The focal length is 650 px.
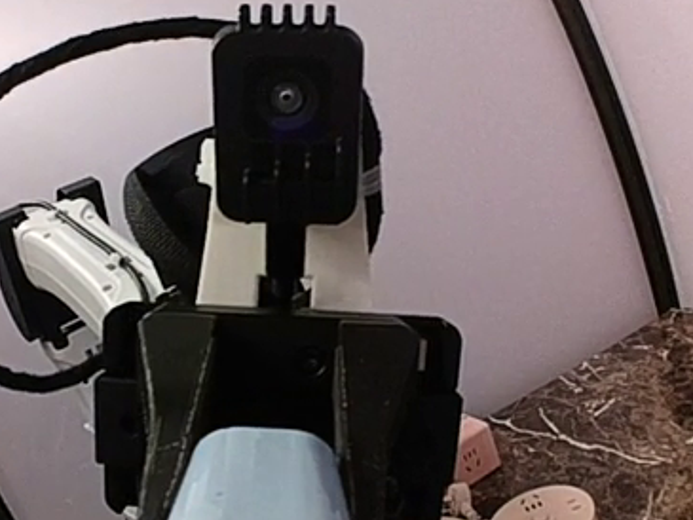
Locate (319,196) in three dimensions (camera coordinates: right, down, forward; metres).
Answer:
(-0.007, -0.016, 0.162)

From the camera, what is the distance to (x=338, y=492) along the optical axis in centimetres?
9.2

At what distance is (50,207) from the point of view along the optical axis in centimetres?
44.3

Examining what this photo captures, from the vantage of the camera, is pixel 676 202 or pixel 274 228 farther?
pixel 676 202

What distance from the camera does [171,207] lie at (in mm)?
243

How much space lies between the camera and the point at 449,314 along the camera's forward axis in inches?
34.28

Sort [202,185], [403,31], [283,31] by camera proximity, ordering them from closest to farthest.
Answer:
[283,31], [202,185], [403,31]

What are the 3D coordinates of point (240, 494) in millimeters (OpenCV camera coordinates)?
(-14, 31, 81)

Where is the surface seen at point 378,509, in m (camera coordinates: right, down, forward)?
(0.007, 0.044, 0.110)

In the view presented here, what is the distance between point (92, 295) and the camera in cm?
36.1

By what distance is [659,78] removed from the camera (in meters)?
0.804

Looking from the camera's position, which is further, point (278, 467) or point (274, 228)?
point (274, 228)

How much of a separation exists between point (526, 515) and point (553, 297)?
1.413 feet

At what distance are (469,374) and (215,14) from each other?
22.91 inches

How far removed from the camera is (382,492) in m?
0.112

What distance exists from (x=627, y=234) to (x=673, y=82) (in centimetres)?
25.8

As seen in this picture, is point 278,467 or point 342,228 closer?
point 278,467

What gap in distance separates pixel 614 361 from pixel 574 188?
0.255 metres

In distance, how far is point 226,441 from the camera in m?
0.099

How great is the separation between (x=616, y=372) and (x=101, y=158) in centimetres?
70.3

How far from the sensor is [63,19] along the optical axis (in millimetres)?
716

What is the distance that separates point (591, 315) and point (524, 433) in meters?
0.270

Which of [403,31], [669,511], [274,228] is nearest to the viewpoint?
[274,228]
